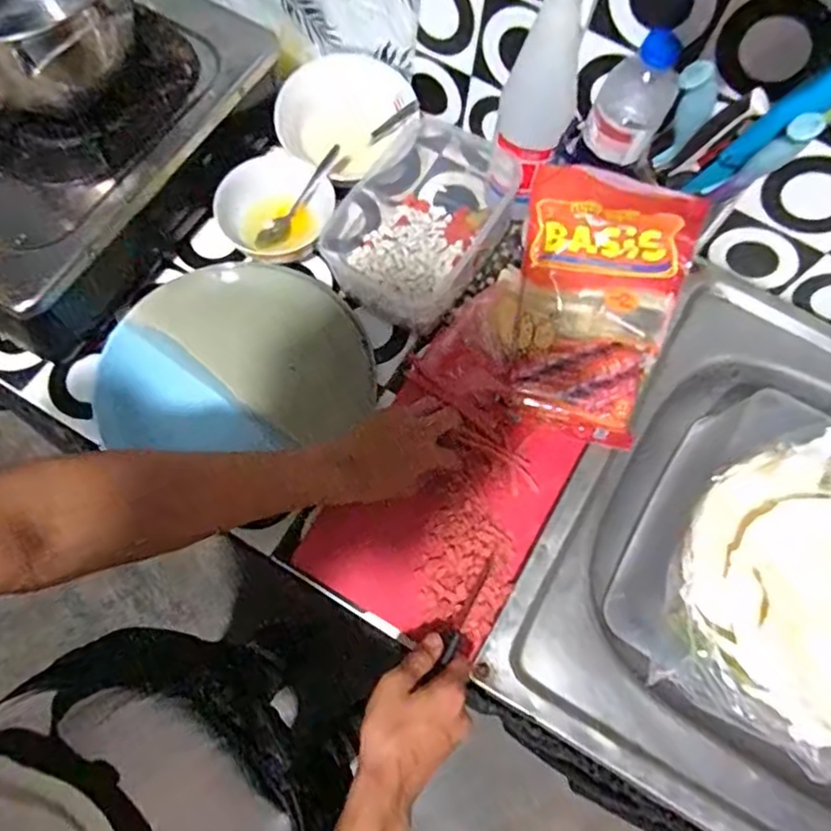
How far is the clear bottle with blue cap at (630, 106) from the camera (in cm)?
53.2
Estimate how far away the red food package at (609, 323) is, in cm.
57.9
